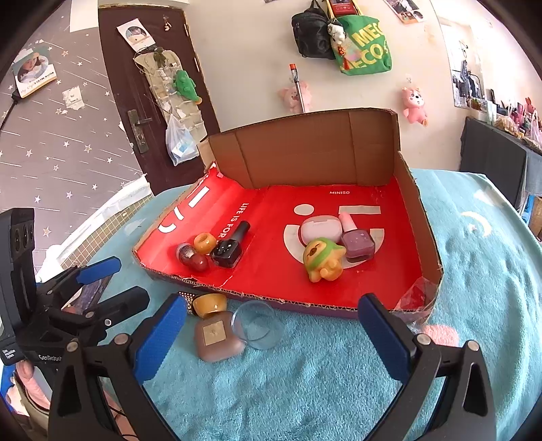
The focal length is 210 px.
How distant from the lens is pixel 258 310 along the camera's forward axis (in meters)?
0.206

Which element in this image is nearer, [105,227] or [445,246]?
[445,246]

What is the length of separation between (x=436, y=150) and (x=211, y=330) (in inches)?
61.80

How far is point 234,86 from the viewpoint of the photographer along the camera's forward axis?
1.202 m

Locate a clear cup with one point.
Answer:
[257,324]

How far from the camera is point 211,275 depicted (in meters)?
0.261

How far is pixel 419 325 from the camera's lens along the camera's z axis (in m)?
0.140

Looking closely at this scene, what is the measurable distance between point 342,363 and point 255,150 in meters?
0.363

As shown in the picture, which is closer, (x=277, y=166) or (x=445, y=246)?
(x=445, y=246)

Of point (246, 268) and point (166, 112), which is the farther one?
point (166, 112)

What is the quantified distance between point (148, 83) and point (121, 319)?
1.309m

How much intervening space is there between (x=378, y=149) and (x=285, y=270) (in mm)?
245

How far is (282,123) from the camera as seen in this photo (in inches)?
12.44

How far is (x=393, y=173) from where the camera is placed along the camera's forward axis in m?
0.300

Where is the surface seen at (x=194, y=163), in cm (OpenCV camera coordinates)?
(-51.7, -48.6, 127.2)

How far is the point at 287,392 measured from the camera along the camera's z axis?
0.437ft

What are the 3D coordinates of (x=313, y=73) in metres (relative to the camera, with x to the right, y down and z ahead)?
(0.262, -1.014, 0.993)

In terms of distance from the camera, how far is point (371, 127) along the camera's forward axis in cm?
26.6
